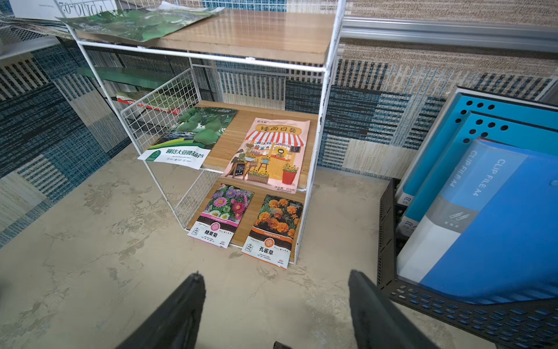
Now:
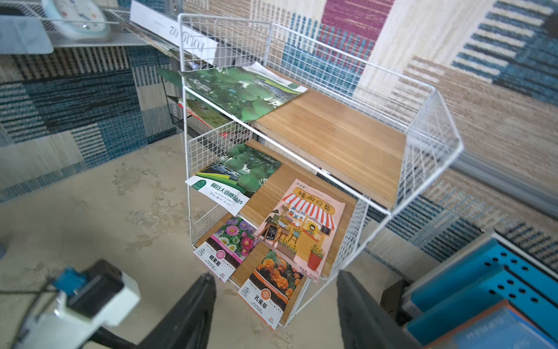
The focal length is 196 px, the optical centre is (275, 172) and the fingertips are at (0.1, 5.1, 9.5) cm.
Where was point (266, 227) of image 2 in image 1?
[233, 167]
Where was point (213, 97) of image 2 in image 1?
[106, 32]
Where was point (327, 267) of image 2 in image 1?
[303, 178]
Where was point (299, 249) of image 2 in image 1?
[271, 173]
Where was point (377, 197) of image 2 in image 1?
[305, 55]
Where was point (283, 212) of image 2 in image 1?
[248, 149]
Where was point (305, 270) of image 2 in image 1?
[280, 187]
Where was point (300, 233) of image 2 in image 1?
[269, 159]
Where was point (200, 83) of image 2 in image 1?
[89, 26]
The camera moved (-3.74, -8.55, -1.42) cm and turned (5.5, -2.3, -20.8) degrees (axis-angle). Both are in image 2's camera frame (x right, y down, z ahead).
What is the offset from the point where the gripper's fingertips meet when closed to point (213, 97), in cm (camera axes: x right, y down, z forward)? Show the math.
Same point in image 1: (106, 32)
Lens distortion: small
Corrected for the turn = (106, 32) rotated by (-5.5, 2.3, 20.8) degrees = (181, 18)
Shift in y = 18 - 97 = -79 px
Pixels from centre = 18 - 172 = -154 px
Depth = (focal length * move down - pixels from centre * move ahead) / shift = (196 * (-8.55) - (-154) * (-1.42)) / (-79) = (-1675.8 - 218.68) / (-79) = -1894.48 / (-79) = 24.0 cm
Right of the camera: about -7.6 cm
Down from the camera: about -8.6 cm
Offset = (right, down, depth) - fingertips = (-7.6, -8.6, 24.0) - (0.1, 5.1, 9.5) = (-7.7, -13.7, 14.5) cm
Between the fingers? no
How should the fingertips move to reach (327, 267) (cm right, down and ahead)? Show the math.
Same point in image 1: (303, 178)
Lens distortion: small, but non-square pixels can throw off triangulation
Estimated depth: about 30.4 cm
Right of the camera: about 8.1 cm
Down from the camera: about 13.7 cm
Offset = (right, down, depth) - fingertips = (8.1, 13.7, 30.4) - (0.1, 5.1, 9.5) = (8.0, 8.6, 20.9) cm
Between the fingers? no
